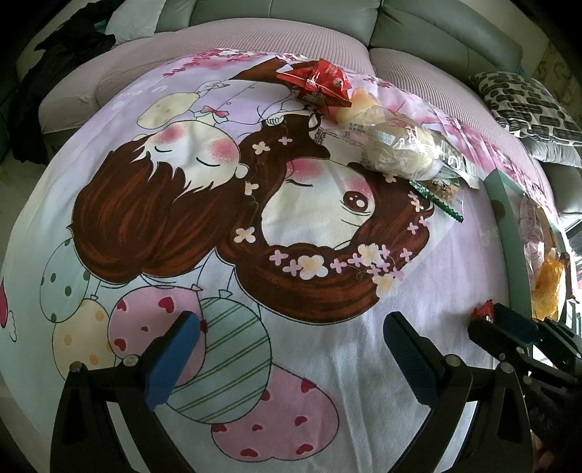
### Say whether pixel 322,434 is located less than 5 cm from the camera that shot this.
no

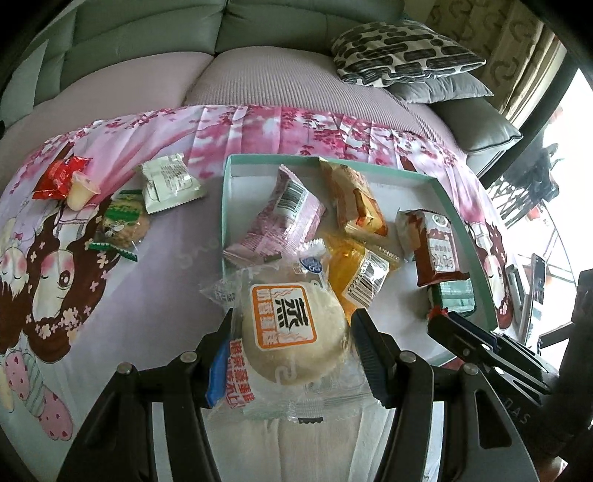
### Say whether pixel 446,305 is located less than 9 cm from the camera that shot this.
no

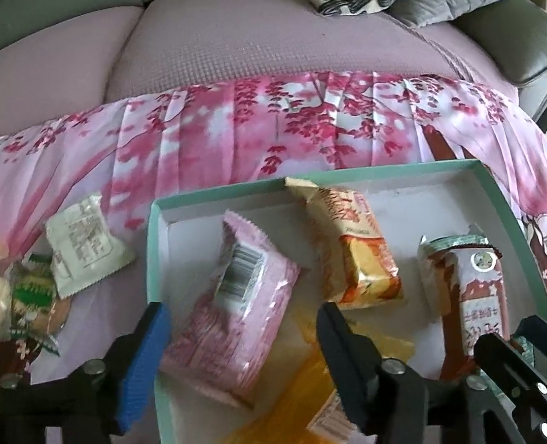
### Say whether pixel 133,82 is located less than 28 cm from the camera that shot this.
no

